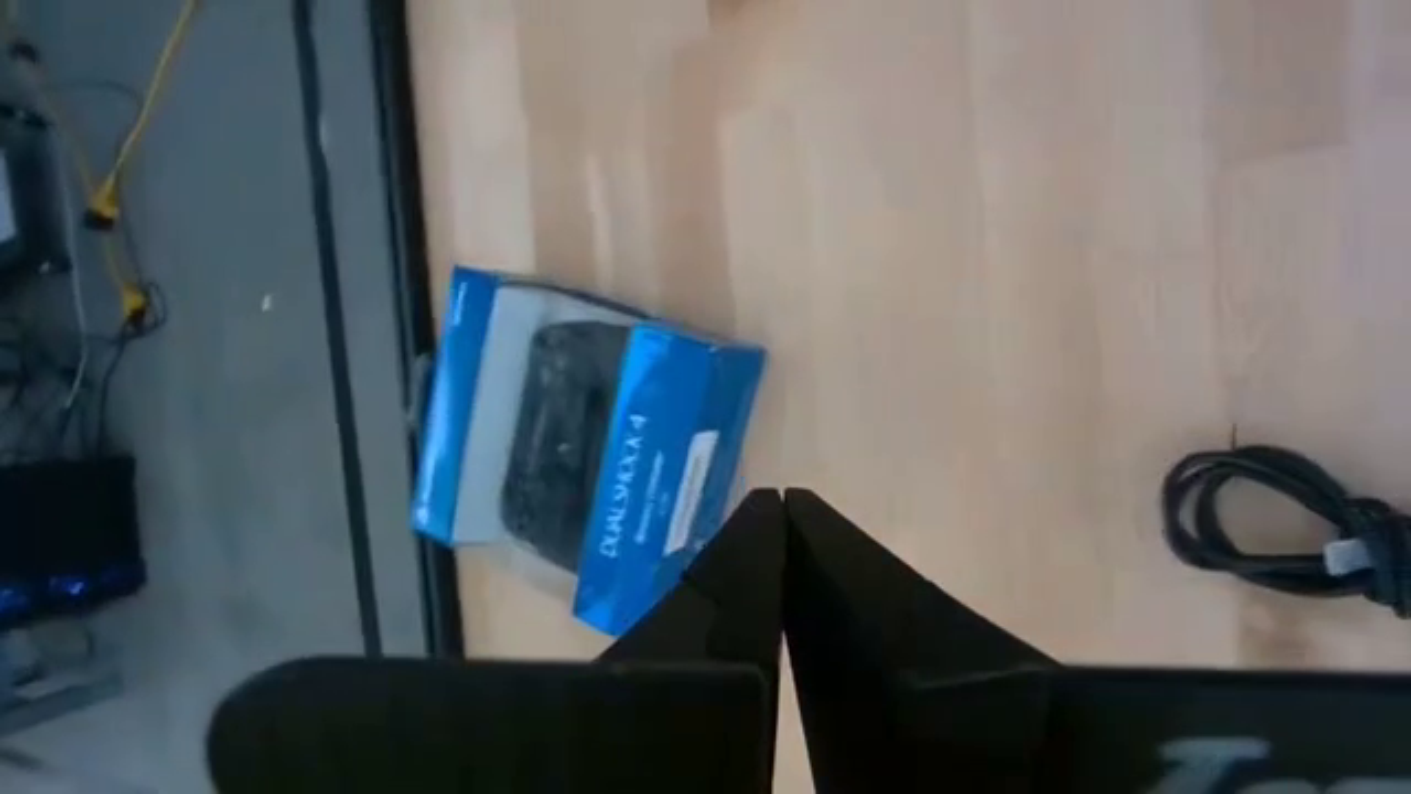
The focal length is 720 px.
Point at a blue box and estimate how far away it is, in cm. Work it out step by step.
Position in the image: (585, 473)
Edges: (541, 582), (612, 304)
Size in pixels = √((612 − 541)² + (582 − 304)²) = 287 px
Real size ≈ 17.4 cm
Distance from the camera = focal length × real size ÷ size in pixels = 720 × 17.4 ÷ 287 = 43.7 cm
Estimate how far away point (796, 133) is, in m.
0.40
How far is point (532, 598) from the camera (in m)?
0.51
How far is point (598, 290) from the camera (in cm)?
46.7
